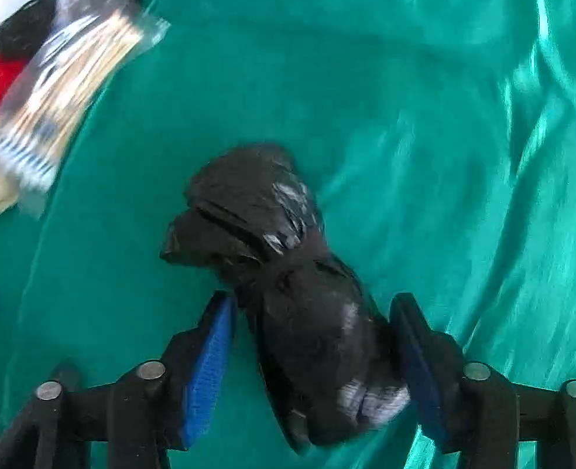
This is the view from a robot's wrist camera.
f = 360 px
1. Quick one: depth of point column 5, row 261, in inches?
Roughly 7.3 inches
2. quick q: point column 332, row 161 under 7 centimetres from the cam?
No
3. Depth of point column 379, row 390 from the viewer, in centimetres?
Roughly 9.6 centimetres
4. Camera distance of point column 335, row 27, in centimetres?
Roughly 15.5 centimetres
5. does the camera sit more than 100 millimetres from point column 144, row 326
Yes
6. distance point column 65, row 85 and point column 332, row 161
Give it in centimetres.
Roughly 15.3 centimetres
